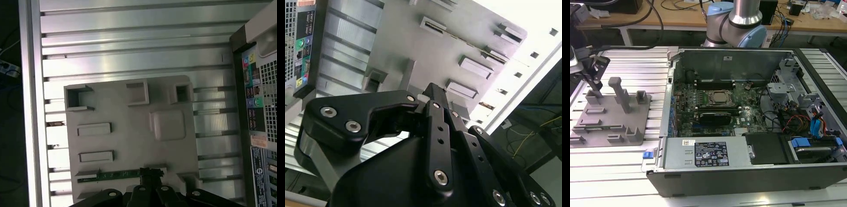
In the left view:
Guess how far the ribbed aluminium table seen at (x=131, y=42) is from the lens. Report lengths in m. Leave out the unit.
0.323
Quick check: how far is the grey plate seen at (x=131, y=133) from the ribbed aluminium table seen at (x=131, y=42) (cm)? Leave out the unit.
16.1
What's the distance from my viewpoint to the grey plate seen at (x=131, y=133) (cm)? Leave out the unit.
30.4
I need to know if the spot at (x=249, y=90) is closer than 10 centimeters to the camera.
No
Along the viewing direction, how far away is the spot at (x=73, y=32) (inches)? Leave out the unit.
12.7
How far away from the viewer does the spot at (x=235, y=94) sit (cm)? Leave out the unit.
30.7
